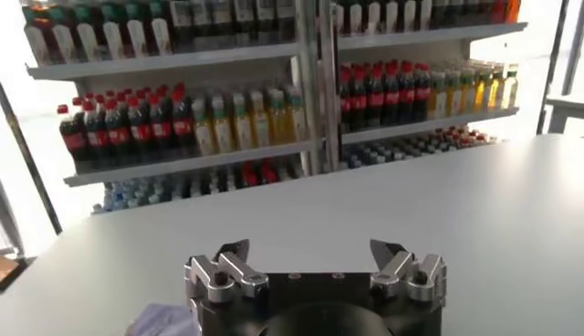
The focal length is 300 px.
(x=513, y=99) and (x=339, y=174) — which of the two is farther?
(x=513, y=99)

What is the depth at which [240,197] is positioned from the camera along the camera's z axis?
1.969ft

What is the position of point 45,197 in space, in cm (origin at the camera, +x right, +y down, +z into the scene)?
(-79.0, 7.9, 95.3)

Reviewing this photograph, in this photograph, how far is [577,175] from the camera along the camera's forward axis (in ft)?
1.858

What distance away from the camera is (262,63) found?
4.505 ft

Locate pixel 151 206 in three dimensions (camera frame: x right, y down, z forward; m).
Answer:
(-0.278, 0.067, 0.595)

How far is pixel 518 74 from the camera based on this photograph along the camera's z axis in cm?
131.5

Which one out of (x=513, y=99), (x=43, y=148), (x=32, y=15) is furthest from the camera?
(x=43, y=148)

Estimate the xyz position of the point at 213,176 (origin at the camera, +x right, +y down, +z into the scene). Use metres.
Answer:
(-0.341, 0.016, 1.301)

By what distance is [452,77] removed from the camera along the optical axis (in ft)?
4.121

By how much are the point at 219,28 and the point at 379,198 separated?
0.838 m

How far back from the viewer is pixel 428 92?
123.7 cm

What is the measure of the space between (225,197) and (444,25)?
117.1 cm

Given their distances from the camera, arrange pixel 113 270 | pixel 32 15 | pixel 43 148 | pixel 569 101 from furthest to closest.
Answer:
pixel 43 148 → pixel 569 101 → pixel 32 15 → pixel 113 270

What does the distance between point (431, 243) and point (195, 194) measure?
0.948m

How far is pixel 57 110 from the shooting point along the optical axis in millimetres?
985

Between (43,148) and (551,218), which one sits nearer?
(551,218)

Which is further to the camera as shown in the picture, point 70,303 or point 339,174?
point 339,174

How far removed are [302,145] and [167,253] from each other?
2.555 ft

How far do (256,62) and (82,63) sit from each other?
2.209 feet

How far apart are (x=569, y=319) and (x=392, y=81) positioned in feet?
3.433

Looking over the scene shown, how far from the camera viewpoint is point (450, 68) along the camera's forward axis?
1312 millimetres

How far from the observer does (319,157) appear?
1172 mm
